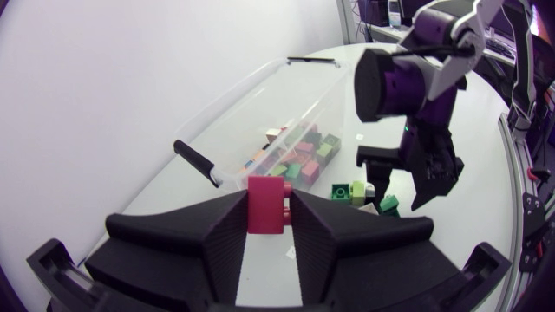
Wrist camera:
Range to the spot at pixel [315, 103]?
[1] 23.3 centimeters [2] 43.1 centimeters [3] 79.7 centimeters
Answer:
1
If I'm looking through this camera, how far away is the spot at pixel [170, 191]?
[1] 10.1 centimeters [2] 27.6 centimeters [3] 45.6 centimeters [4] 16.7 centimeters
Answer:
3
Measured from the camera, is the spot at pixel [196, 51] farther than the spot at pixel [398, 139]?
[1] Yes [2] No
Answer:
1
